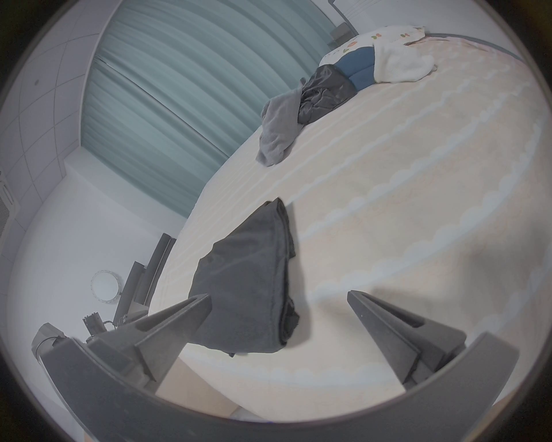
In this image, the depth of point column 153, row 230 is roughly 206.6 cm.
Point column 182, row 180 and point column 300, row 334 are 234.2 cm apart.
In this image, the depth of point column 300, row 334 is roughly 11.8 cm.
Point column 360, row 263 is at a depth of 11.8 cm.
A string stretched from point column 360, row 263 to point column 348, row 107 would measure 35.4 cm.
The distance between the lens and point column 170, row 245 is 216.4 cm.
